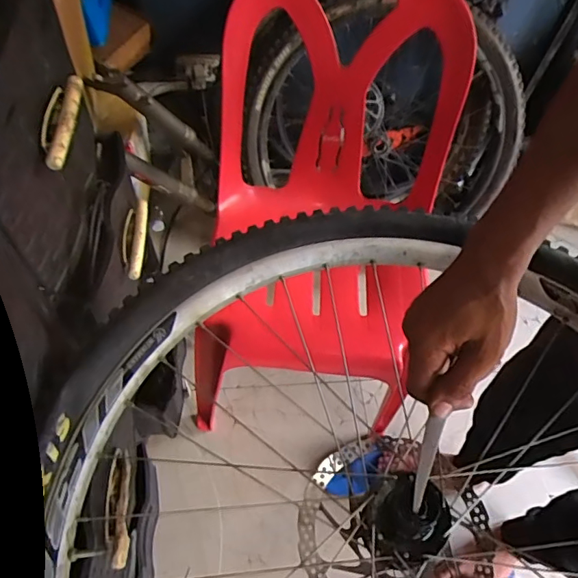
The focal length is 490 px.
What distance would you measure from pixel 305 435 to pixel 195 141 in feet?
2.311

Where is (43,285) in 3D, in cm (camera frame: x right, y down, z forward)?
(-26.2, -0.4, 52.1)

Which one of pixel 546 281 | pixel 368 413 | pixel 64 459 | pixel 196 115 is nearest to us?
pixel 64 459

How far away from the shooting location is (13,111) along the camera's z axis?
0.446 metres

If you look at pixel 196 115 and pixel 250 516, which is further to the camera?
pixel 196 115

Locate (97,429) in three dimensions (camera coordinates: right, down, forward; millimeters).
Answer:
(-176, 129, 450)

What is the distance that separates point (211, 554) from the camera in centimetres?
100.1

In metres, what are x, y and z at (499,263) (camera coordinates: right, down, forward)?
(0.160, -0.019, 0.370)

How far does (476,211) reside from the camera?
1.243m

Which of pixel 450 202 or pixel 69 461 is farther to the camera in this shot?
pixel 450 202

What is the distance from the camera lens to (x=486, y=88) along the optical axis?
3.773 feet

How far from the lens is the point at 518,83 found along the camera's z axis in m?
1.113

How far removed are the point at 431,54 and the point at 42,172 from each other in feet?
3.345

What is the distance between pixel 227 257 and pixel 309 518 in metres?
0.281

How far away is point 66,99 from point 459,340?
479 millimetres

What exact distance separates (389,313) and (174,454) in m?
0.571

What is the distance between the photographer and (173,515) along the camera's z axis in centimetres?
99.4

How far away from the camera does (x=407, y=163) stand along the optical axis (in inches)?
50.38

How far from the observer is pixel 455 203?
140.0 centimetres

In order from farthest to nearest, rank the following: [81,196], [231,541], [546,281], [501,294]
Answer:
[231,541] > [81,196] > [546,281] > [501,294]

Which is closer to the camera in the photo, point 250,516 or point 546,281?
point 546,281

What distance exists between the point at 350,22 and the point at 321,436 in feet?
3.005

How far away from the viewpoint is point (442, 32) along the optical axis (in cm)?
79.2
